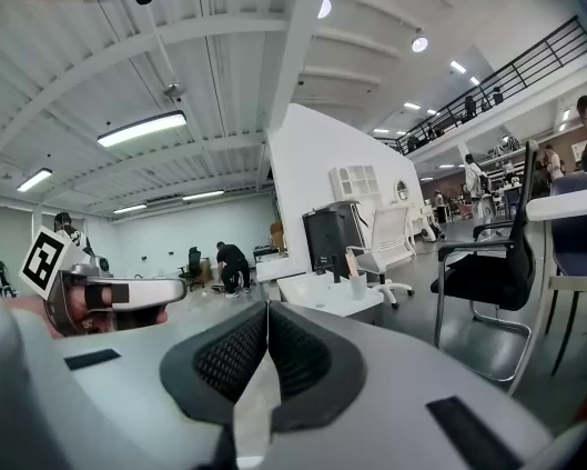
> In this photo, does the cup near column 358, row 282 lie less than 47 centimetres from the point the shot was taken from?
Nope
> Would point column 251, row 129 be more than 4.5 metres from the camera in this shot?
Nope
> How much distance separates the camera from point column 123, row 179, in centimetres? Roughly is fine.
241
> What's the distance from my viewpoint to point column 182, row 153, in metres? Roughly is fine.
2.18
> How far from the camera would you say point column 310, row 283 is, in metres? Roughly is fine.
1.15
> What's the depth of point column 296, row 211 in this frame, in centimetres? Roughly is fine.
221
